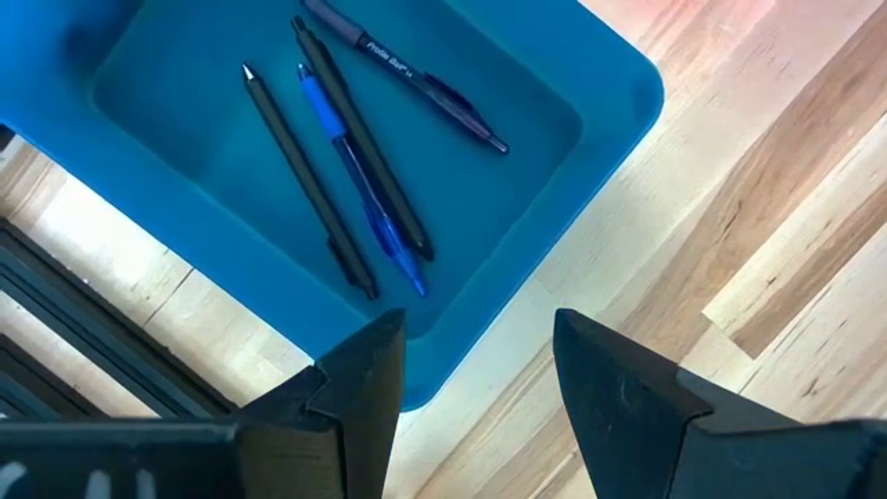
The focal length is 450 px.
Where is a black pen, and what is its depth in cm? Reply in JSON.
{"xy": [340, 241], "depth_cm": 24.8}
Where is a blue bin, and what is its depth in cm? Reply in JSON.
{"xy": [125, 97], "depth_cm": 24.7}
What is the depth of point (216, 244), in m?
0.215
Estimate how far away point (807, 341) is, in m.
0.261
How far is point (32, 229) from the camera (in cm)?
25.6
